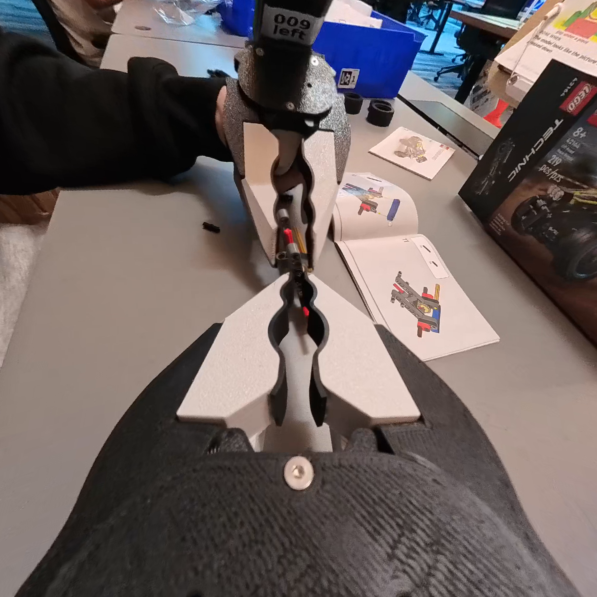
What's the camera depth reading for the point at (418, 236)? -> Roughly 272 mm
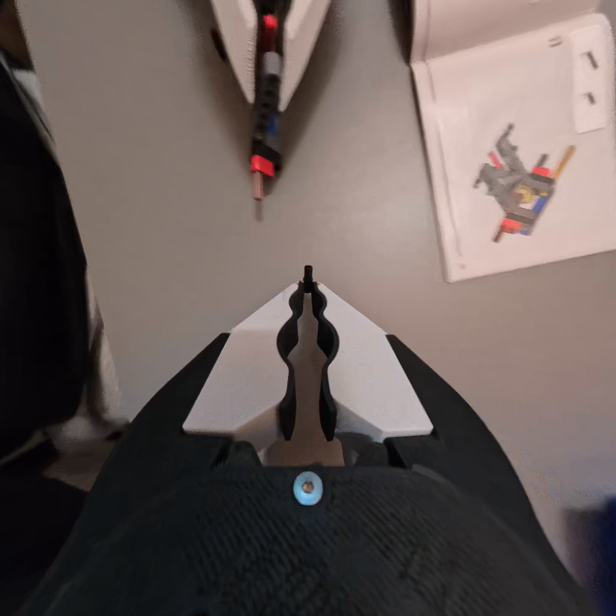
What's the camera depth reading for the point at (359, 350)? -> Roughly 87 mm
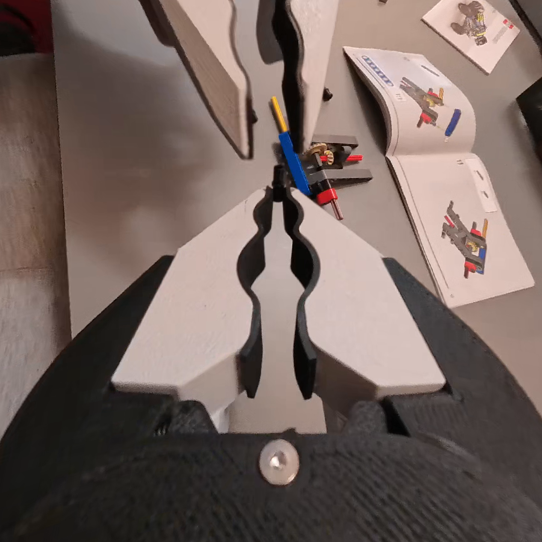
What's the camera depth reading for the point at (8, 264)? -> Roughly 251 mm
